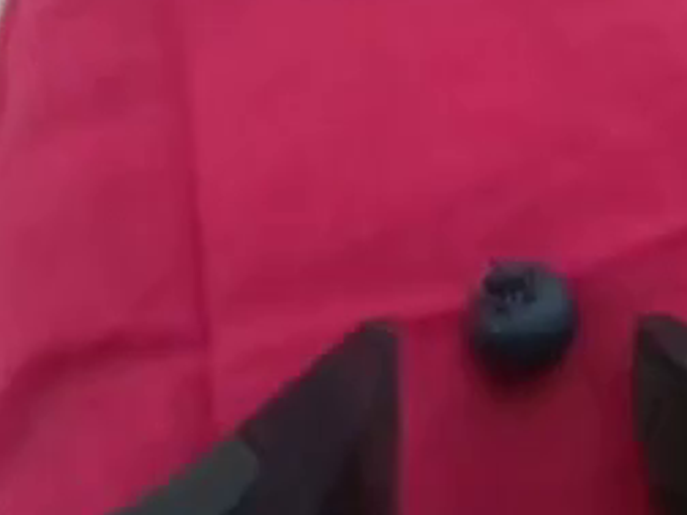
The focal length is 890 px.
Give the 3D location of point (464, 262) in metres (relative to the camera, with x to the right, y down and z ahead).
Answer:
(0.017, 0.001, 0.122)

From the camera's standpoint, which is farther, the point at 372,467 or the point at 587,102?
the point at 587,102

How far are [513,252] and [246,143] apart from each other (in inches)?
1.76

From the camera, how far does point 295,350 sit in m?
0.12

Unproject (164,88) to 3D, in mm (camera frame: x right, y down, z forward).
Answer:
(-29, -28, 146)

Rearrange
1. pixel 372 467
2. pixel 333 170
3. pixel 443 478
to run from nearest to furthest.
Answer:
pixel 372 467 → pixel 443 478 → pixel 333 170

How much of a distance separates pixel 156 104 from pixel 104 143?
0.033 feet

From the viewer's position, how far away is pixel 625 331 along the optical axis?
0.11m

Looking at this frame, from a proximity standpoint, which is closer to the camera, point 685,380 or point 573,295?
point 685,380

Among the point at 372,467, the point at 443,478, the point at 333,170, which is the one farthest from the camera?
the point at 333,170

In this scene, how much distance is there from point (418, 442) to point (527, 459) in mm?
14

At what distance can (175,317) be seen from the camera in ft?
0.42

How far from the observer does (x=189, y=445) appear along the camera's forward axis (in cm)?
11.9

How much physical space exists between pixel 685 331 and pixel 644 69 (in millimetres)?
51

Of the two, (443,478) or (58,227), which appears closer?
(443,478)

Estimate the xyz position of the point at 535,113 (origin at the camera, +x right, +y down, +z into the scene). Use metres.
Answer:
(0.029, -0.022, 0.130)

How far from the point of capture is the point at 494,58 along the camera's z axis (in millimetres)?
137

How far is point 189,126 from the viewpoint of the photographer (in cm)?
14.1

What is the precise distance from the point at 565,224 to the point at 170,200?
0.06 metres

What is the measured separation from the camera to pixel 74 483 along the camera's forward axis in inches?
4.71

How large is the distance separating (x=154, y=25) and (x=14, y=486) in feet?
0.25

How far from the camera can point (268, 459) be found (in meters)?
0.07

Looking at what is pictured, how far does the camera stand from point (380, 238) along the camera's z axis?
4.96 inches
